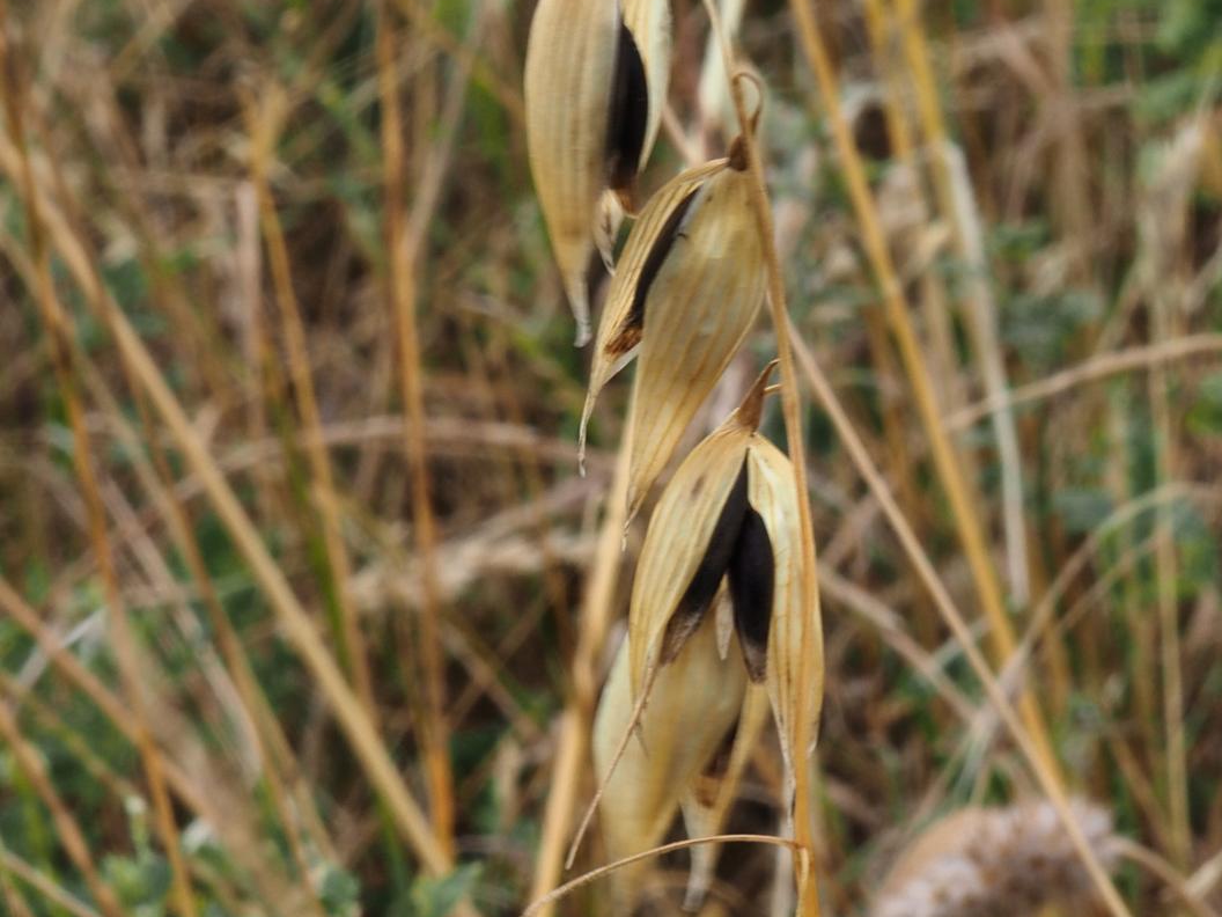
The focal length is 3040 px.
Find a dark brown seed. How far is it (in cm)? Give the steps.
Position in the image: (708, 571)
Opposite edges: (663, 665), (745, 461)
Apparent size = sqrt((745 - 663)^2 + (665 - 461)^2) = 220 px
Real size ≈ 1.2 cm
Depth = focal length * real size / apparent size = 3040 * 1.2 / 220 = 16.6 cm
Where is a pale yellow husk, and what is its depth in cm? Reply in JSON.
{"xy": [589, 96], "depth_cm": 17.7}
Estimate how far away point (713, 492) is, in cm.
16.8
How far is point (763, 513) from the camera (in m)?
0.168
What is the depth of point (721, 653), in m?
0.176
